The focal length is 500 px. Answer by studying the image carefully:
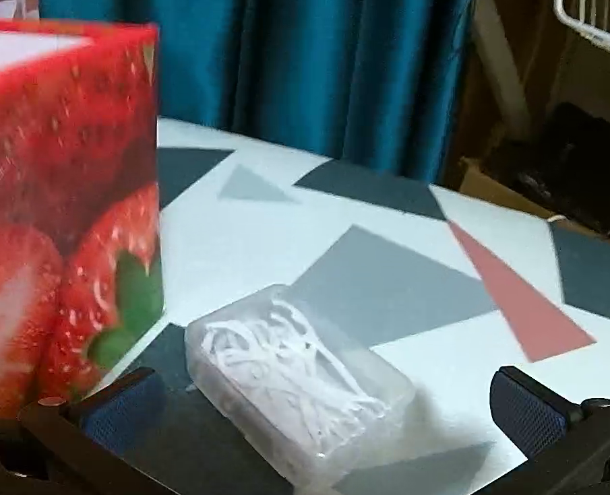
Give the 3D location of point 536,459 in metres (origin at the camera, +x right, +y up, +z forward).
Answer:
(0.036, -0.033, 0.067)

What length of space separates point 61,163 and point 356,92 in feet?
1.444

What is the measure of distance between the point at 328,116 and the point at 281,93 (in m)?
0.050

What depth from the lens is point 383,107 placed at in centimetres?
54.0

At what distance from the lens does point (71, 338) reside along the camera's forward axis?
0.553 ft

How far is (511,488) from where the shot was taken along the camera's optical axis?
0.061m

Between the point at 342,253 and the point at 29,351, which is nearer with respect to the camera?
the point at 29,351

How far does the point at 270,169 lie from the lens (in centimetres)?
38.5

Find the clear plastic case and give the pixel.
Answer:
(300, 391)

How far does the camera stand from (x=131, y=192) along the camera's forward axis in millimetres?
180

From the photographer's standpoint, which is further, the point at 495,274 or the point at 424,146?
the point at 424,146

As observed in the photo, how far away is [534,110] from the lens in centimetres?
88.5

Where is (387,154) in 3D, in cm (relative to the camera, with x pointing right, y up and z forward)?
(9.6, 10.9, 57.8)

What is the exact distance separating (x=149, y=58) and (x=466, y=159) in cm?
70.5

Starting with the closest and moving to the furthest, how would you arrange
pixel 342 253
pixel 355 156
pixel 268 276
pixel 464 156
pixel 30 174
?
pixel 30 174
pixel 268 276
pixel 342 253
pixel 355 156
pixel 464 156

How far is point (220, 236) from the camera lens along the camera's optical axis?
0.984 feet

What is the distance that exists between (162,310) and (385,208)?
181 millimetres

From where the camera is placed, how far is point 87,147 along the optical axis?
14.9 cm
